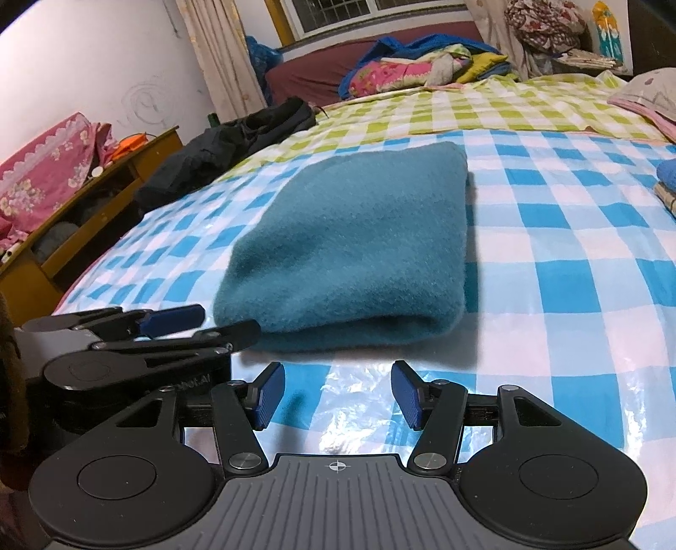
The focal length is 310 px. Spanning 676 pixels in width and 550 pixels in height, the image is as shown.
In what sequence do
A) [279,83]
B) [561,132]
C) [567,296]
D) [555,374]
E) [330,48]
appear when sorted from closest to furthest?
1. [555,374]
2. [567,296]
3. [561,132]
4. [330,48]
5. [279,83]

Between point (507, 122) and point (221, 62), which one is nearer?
point (507, 122)

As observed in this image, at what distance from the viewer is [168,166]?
2.665ft

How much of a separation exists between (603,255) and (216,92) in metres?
2.543

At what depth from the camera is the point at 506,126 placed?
0.519 m

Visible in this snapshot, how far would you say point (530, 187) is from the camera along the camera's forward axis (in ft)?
1.101

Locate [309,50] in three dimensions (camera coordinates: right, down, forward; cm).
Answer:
(-21.9, -179.1, 183.0)

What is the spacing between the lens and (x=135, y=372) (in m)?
0.096

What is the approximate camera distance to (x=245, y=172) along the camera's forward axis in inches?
30.33

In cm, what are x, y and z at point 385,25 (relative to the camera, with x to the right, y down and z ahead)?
(31.2, -181.9, 156.0)

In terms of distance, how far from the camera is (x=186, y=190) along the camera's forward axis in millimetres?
849

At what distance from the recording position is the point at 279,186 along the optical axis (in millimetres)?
557

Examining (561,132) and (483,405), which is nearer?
(483,405)

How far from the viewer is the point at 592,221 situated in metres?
0.254

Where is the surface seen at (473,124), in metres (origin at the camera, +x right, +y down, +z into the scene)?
(0.282, -0.353, 0.554)

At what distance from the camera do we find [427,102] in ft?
2.647

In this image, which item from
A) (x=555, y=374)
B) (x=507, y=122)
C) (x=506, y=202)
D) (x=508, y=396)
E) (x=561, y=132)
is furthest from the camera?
(x=507, y=122)

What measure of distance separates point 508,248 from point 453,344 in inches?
4.75

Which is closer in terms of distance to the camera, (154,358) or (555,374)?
(154,358)

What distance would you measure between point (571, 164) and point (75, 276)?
1531 mm

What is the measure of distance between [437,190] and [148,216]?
0.952 m

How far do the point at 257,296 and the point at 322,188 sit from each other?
136 millimetres

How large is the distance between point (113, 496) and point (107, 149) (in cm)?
185.5
